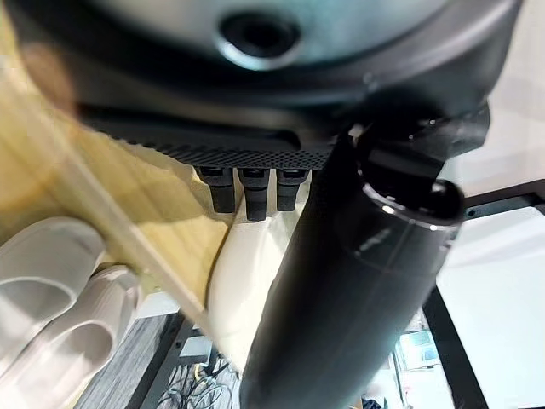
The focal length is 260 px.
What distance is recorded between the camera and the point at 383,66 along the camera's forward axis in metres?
0.05

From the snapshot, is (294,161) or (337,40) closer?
(337,40)

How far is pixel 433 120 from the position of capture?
5.2 centimetres

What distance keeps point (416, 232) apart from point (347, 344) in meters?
0.03

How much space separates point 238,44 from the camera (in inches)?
1.78

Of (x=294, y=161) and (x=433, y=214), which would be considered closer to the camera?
(x=433, y=214)

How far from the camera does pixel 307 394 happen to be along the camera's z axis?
0.249ft

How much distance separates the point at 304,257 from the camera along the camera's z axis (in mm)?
63

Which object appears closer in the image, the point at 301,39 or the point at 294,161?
the point at 301,39

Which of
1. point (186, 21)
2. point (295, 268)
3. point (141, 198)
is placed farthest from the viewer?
point (141, 198)

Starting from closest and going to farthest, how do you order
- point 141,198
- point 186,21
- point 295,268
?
point 186,21 → point 295,268 → point 141,198

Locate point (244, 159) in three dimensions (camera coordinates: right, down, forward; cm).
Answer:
(-1.2, -1.6, 7.6)

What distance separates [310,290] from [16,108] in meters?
0.21

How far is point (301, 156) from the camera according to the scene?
7.1 cm

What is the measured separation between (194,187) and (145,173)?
35 millimetres

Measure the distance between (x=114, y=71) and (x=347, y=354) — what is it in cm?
8.0

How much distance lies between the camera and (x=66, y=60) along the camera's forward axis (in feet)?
0.15

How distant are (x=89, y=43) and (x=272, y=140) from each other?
3.7 centimetres

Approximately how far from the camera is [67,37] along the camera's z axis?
42mm

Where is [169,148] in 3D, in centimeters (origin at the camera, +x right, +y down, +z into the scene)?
(-3.1, -1.7, 6.8)

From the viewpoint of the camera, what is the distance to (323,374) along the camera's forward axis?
0.07m

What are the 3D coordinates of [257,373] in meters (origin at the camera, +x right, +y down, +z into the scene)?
(-0.009, 0.051, 0.082)

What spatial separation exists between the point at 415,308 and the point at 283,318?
0.111 ft
